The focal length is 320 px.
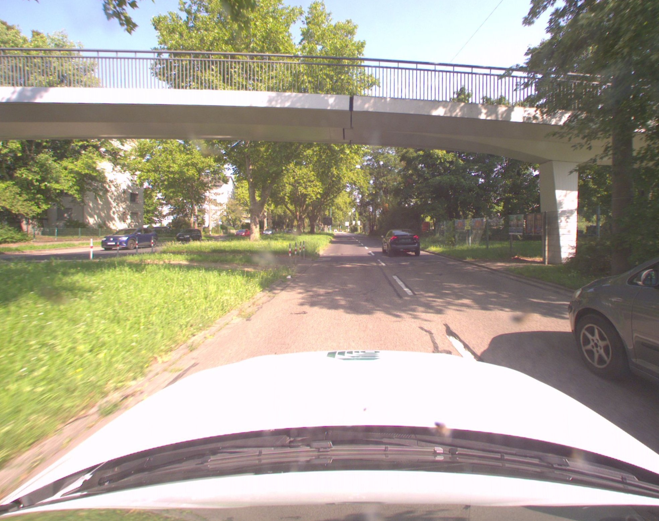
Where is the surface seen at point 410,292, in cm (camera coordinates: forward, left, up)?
(766, -193, -73)

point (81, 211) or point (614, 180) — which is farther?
point (81, 211)

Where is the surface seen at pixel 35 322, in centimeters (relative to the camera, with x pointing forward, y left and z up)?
(406, 336, -68)

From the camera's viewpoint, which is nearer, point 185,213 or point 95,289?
point 95,289

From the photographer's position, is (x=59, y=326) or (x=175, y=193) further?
(x=175, y=193)

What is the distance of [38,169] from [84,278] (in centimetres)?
3172

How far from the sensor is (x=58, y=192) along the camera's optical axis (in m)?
32.7

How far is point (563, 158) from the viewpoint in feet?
36.5

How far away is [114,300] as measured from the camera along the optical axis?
5.56 m

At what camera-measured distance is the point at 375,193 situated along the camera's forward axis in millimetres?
52468

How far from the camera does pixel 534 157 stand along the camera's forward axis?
11.5 meters

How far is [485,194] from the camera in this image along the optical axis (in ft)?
82.5

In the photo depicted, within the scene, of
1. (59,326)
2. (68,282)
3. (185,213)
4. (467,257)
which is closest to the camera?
(59,326)

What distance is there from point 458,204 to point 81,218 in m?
41.7

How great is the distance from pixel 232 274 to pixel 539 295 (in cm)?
720

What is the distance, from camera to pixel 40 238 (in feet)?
96.8

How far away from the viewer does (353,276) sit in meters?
10.6

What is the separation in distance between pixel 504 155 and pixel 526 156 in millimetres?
794

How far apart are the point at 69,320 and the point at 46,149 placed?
123ft

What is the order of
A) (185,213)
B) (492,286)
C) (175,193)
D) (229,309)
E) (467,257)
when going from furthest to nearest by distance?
(185,213)
(175,193)
(467,257)
(492,286)
(229,309)

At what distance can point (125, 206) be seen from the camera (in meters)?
46.1

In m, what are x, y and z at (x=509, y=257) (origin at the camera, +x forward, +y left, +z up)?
(13.71, -7.89, 0.12)

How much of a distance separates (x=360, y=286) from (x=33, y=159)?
35057 millimetres
